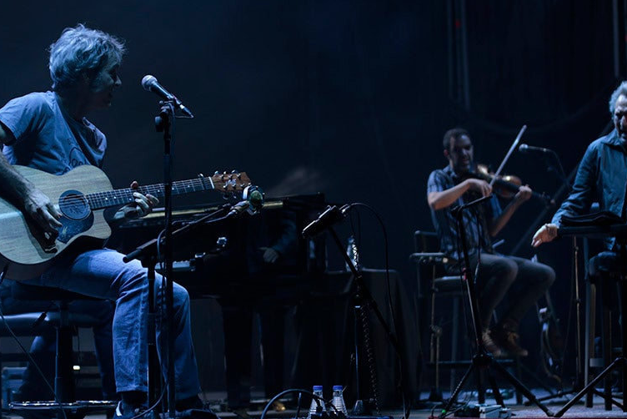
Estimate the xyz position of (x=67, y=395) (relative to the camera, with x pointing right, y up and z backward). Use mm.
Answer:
(-977, -738, -3947)

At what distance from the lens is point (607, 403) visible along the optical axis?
16.8 ft

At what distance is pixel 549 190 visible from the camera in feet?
27.5

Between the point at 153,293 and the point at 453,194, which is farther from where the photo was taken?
the point at 453,194

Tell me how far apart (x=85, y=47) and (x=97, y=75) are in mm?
128

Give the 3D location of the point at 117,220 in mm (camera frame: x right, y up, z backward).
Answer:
(-824, -47, -4164)

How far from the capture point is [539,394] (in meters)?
7.29

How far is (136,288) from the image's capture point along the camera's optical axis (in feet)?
12.6

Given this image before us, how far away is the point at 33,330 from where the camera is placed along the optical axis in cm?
499

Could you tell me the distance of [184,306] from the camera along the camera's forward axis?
3.95 metres

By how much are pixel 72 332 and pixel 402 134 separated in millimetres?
5221

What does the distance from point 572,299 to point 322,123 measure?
2768 mm

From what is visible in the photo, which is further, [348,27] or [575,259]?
[348,27]

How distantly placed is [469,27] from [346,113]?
4.37ft

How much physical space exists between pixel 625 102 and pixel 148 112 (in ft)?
14.1

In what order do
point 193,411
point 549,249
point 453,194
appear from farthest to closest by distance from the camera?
point 549,249, point 453,194, point 193,411

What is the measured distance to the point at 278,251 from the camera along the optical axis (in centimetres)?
575

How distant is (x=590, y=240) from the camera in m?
7.97

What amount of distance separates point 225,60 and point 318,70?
0.88 meters

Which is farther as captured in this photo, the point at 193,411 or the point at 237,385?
the point at 237,385

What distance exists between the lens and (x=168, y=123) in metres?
3.50

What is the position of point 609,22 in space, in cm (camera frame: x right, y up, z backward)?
(242, 152, -815)

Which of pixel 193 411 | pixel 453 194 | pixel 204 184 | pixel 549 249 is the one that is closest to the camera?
pixel 193 411
